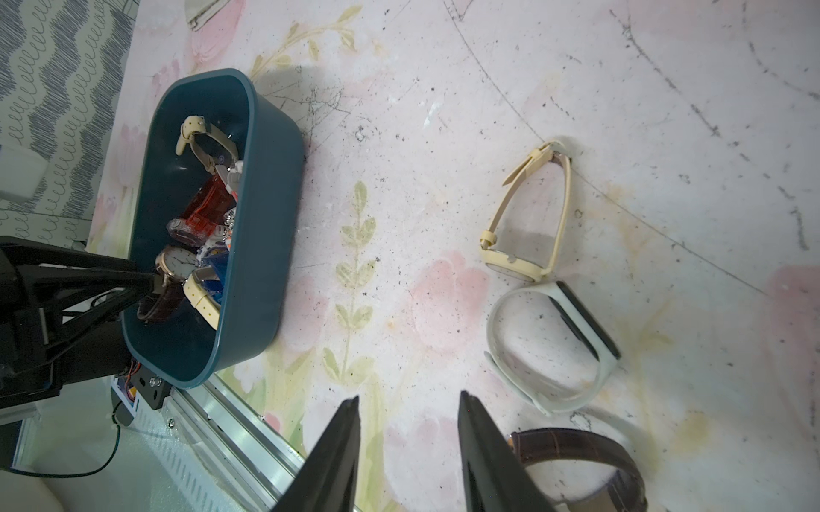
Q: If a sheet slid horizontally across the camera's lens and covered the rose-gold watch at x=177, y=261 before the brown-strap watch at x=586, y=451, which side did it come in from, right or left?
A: Left.
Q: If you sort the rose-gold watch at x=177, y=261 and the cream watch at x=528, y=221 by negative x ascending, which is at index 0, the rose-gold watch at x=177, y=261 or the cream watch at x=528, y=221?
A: The cream watch.
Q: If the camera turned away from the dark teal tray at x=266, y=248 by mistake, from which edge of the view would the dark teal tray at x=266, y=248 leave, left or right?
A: Left.
